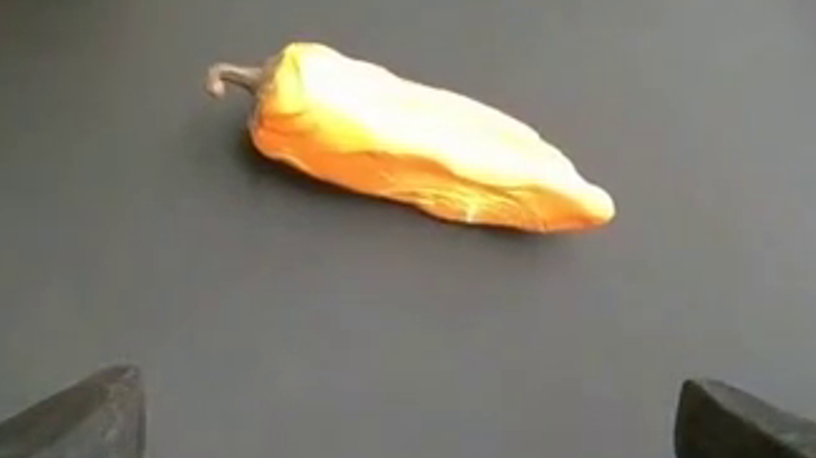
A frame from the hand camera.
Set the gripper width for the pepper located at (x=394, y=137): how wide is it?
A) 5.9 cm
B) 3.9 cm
B)
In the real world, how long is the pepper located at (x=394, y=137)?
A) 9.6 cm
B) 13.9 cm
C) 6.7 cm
B)
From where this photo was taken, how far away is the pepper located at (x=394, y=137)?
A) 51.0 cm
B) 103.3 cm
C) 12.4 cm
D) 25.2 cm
D)
